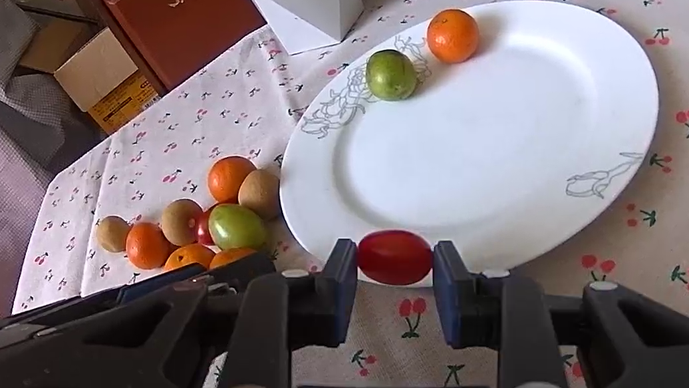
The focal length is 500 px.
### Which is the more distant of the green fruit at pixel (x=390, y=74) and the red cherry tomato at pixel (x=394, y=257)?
The green fruit

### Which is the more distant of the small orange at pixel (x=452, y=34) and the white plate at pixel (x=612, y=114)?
The small orange

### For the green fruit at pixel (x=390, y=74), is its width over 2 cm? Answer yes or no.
Yes

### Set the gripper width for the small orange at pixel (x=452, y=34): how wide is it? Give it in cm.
3.3 cm

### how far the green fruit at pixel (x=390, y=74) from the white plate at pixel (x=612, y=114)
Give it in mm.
127 mm

